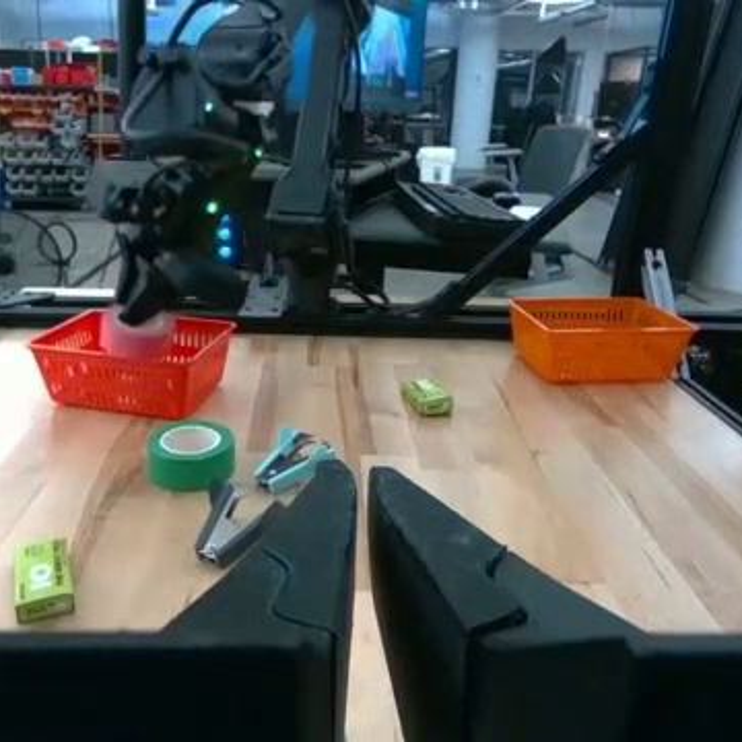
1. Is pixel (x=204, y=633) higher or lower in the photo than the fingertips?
Lower.
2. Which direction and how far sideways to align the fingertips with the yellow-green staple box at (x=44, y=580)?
Left 14 centimetres.
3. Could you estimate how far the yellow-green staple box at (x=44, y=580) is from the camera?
34 centimetres.
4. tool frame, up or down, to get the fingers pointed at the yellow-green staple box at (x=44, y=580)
Down.
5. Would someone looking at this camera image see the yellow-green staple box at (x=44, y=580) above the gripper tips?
No.
